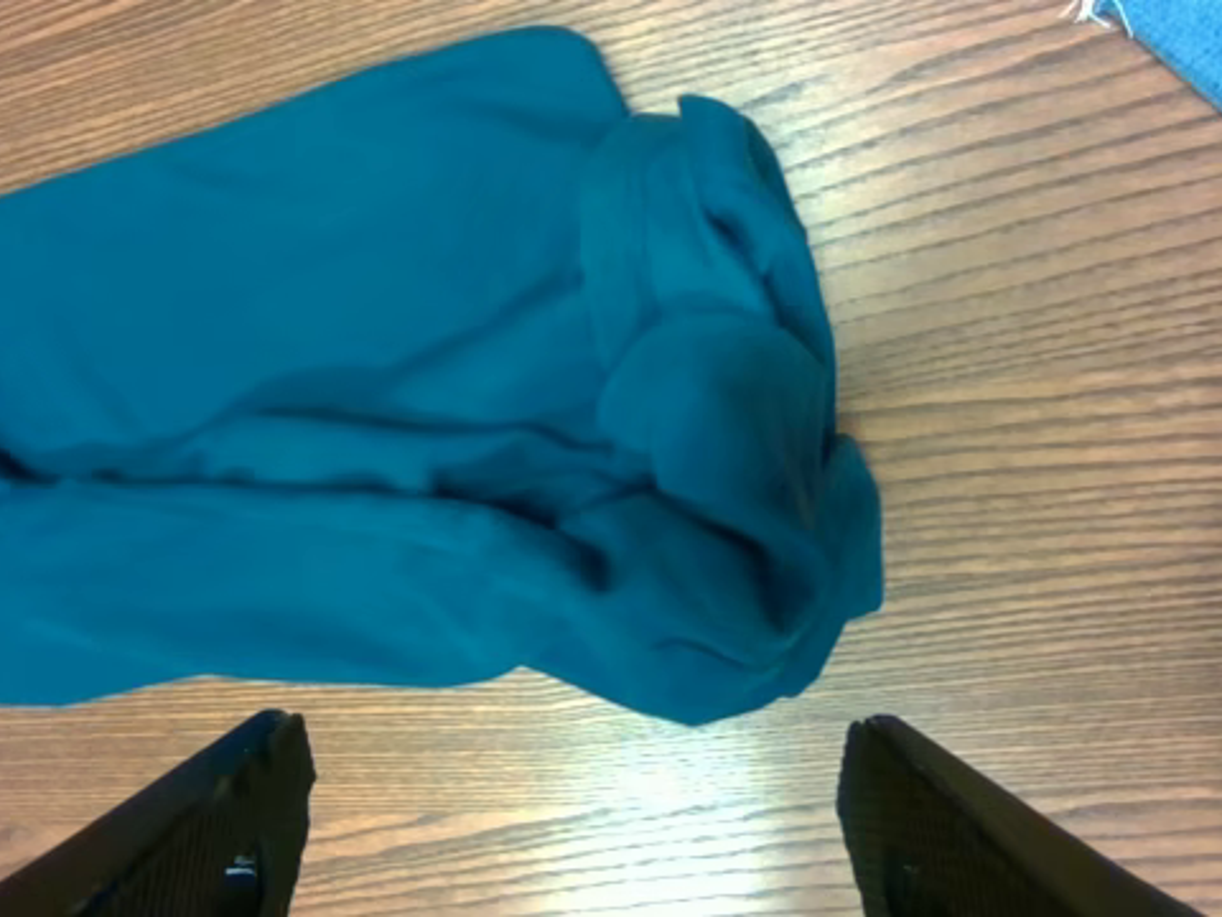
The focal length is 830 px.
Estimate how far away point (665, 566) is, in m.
0.28
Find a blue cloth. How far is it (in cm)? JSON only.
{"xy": [334, 398], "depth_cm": 35.4}
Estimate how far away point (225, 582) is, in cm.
36.4
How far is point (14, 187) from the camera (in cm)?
37.7
